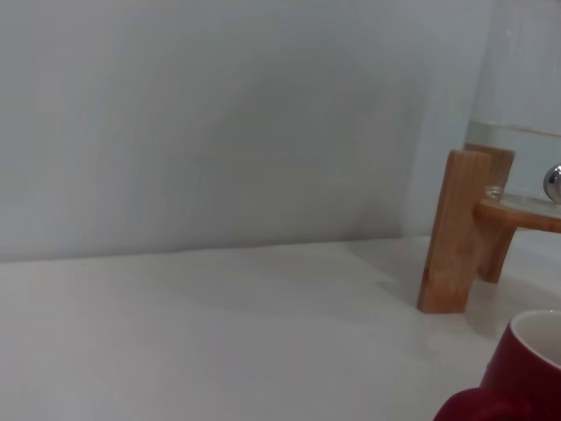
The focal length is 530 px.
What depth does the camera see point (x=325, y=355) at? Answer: about 36.5 centimetres
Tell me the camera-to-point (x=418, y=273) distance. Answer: about 56.3 centimetres
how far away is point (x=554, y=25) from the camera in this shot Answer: about 45.9 centimetres
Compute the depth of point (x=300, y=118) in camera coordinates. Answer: about 56.2 centimetres
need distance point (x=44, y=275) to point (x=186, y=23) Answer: about 24.6 centimetres
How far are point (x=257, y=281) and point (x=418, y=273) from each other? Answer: about 18.8 centimetres
